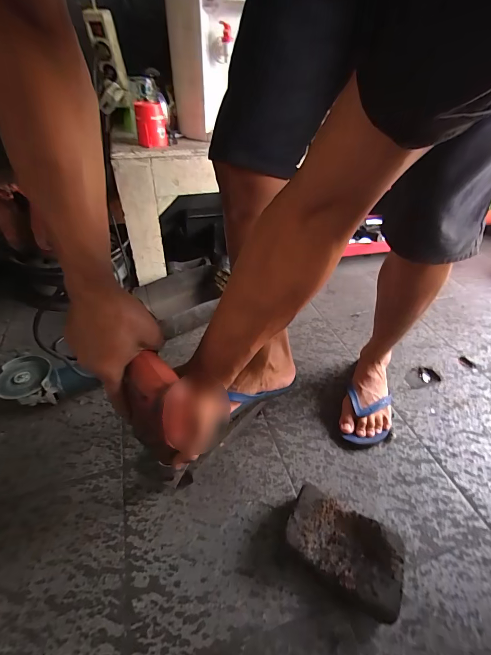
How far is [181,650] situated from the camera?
16.42 inches

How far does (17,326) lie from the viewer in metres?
0.883

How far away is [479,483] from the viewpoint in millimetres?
602

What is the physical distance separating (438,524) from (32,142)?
30.76 inches

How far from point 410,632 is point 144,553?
404 millimetres

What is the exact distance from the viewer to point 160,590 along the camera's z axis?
0.465 meters

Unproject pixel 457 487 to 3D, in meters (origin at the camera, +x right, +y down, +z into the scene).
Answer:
(0.405, 0.305, 0.598)

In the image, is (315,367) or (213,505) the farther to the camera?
(315,367)

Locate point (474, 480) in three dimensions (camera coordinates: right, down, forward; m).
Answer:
(0.445, 0.297, 0.607)

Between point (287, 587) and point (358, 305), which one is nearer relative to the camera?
point (287, 587)

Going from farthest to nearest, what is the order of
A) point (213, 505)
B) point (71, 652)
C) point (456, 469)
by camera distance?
point (456, 469)
point (213, 505)
point (71, 652)

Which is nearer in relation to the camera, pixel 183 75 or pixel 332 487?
pixel 332 487

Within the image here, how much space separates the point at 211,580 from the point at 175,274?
76.3 centimetres

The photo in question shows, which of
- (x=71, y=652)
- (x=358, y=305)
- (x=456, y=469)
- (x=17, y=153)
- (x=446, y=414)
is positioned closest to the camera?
(x=17, y=153)

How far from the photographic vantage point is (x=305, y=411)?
71.3 centimetres

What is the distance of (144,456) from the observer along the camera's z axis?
616 millimetres

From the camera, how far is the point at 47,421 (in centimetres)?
66.3

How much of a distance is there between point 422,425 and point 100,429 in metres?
0.700

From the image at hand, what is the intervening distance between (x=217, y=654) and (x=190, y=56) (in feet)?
3.709

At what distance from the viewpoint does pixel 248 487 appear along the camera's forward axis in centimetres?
58.3

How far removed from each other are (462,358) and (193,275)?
0.820 metres

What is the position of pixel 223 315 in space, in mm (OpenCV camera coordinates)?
(-26, -13, 363)

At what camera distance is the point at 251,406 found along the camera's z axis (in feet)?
2.190
